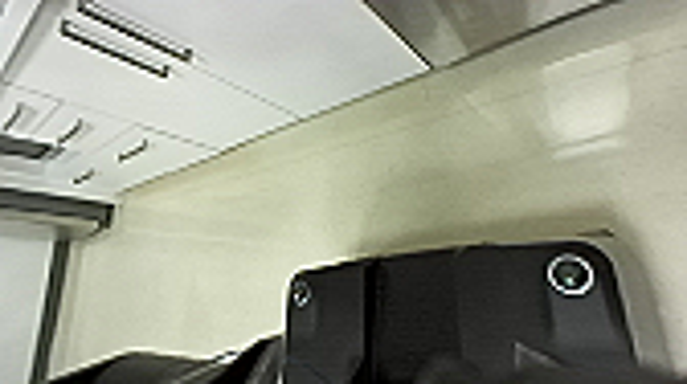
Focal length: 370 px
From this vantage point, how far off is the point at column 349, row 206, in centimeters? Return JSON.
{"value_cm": 116.5}
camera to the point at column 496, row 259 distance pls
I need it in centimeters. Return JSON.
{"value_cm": 59.5}
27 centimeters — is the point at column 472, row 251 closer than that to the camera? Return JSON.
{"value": false}
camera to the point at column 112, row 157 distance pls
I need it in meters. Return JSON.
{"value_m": 1.620}
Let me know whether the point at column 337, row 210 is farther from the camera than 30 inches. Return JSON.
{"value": true}
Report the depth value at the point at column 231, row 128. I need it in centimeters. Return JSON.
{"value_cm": 132.4}
